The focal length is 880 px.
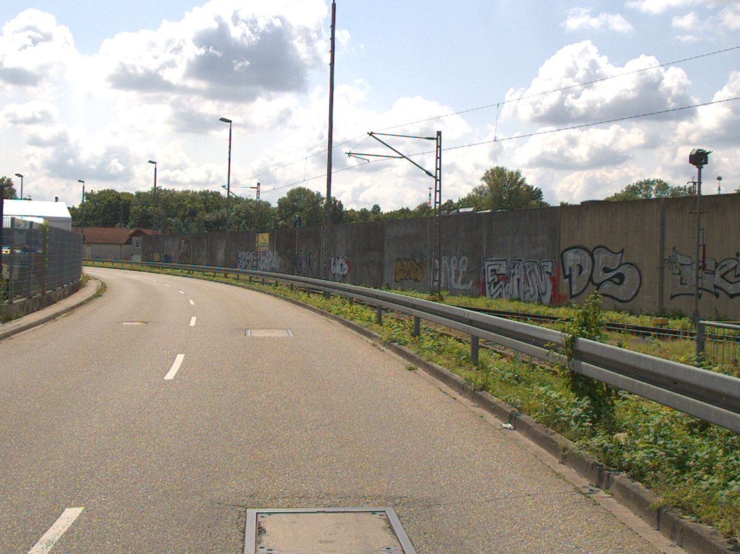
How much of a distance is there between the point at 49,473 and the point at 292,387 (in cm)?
461

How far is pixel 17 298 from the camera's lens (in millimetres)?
20479

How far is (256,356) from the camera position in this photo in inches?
557

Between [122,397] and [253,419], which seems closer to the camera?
[253,419]

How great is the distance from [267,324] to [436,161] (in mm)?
22084

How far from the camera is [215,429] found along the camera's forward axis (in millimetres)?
7958

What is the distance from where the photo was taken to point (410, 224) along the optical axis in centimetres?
5023

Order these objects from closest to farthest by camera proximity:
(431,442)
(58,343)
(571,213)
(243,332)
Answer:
(431,442), (58,343), (243,332), (571,213)

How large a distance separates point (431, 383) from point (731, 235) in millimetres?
20691

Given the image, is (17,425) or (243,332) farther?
(243,332)

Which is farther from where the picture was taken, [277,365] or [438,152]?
[438,152]

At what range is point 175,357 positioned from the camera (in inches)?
548

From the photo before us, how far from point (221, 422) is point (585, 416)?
132 inches

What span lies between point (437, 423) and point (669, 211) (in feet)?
81.8

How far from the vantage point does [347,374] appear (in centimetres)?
1208

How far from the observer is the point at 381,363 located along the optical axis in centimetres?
1322

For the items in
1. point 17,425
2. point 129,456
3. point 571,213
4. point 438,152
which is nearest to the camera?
point 129,456

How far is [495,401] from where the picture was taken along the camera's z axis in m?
9.17

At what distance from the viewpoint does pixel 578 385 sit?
8.15 m

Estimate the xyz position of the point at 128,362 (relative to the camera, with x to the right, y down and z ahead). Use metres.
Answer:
(-3.61, 1.22, 13.06)

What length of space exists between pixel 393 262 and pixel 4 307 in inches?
1350

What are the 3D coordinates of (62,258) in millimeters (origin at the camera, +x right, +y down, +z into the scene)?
(-10171, -578, 28778)

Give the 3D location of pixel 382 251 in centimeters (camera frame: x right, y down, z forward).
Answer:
(74, -153, 5398)
